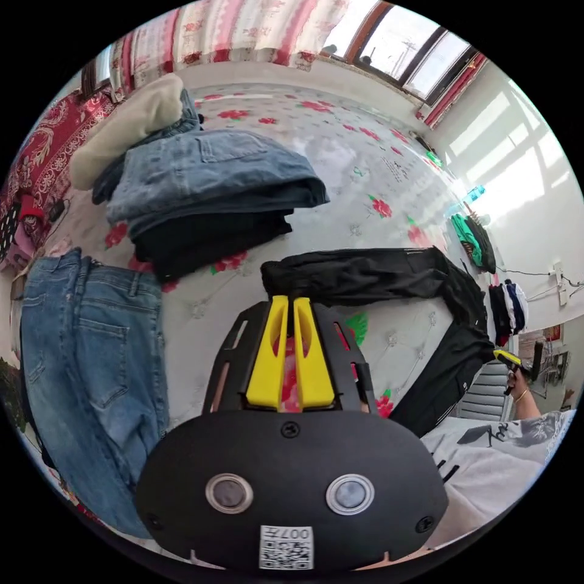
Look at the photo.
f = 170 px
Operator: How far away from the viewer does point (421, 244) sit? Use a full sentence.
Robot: As far as I can tell, point (421, 244) is 476 millimeters from the camera.
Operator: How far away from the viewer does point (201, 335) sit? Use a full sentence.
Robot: As far as I can tell, point (201, 335) is 276 millimeters from the camera.
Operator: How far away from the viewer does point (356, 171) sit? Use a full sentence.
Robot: As far as I can tell, point (356, 171) is 490 millimeters from the camera.
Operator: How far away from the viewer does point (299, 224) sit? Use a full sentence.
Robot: As far as I can tell, point (299, 224) is 374 millimeters from the camera.
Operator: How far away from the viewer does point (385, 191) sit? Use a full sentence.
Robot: As far as I can tell, point (385, 191) is 501 millimeters from the camera.
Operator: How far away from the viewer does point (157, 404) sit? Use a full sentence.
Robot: As far as I can tell, point (157, 404) is 210 millimeters from the camera.
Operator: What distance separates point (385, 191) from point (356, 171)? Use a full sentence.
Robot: distance from point (385, 191) to point (356, 171) is roughly 127 millimeters
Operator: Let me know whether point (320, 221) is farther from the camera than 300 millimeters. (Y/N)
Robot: Y
